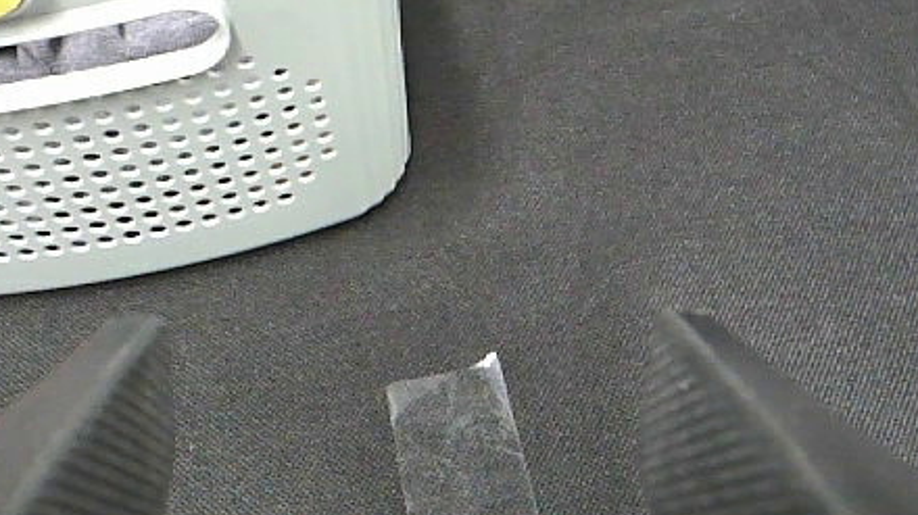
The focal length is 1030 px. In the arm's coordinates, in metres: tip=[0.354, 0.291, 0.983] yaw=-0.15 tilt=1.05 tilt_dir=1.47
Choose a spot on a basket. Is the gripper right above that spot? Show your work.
Basket: at (159, 165)
Where the gripper would land: below the picture
Gap right in the picture ≈ -0.101 m
Gap up in the picture ≈ 0.173 m
Picture right, in the arm's axes = (cos(yaw), sin(yaw)) = (cos(-0.15), sin(-0.15)) = (0.989, -0.149)
Picture up, in the arm's axes = (-sin(yaw), cos(yaw)) = (0.149, 0.989)
Move = gap right * picture right + gap up * picture up = -0.101 * (0.989, -0.149) + 0.173 * (0.149, 0.989) = (-0.074, 0.186) m
Target = tip + move = (0.354, 0.291) + (-0.074, 0.186) = (0.280, 0.477) m
Distance to move = sqrt((-0.074)^2 + 0.186^2) = 0.200 m
Lined up (within 0.02 m)? 0.200 >= 0.02, so no
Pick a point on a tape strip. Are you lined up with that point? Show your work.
Tape strip: at (474, 507)
Where the gripper would land: below the picture
Gap right in the picture ≈ 0.009 m
Gap up in the picture ≈ 0.069 m
Picture right, in the arm's axes = (cos(yaw), sin(yaw)) = (cos(-0.15), sin(-0.15)) = (0.989, -0.149)
Picture up, in the arm's axes = (-sin(yaw), cos(yaw)) = (0.149, 0.989)
Move = gap right * picture right + gap up * picture up = 0.009 * (0.989, -0.149) + 0.069 * (0.149, 0.989) = (0.019, 0.067) m
Target = tip + move = (0.354, 0.291) + (0.019, 0.067) = (0.373, 0.358) m
Distance to move = sqrt(0.019^2 + 0.067^2) = 0.070 m
Lined up (within 0.02 m)? 0.070 >= 0.02, so no
